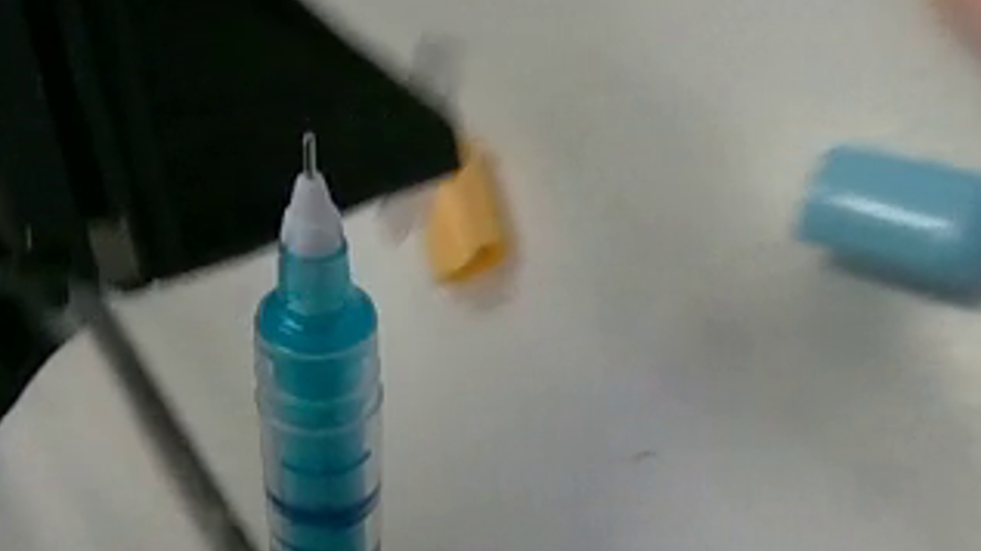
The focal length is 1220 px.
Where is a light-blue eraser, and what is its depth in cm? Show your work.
Location: (926, 224)
Endpoints: (896, 279), (925, 162)
Size in the image = √((925 - 896)² + (279 - 162)²) = 121 px
True size ≈ 2.5 cm
Distance from the camera = focal length · true size / size in the image = 1220 · 2.5 / 121 = 25.2 cm
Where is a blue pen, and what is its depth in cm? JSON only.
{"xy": [314, 323], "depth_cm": 8.9}
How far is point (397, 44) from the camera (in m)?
0.382
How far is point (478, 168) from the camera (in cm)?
34.6
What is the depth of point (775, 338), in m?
0.286
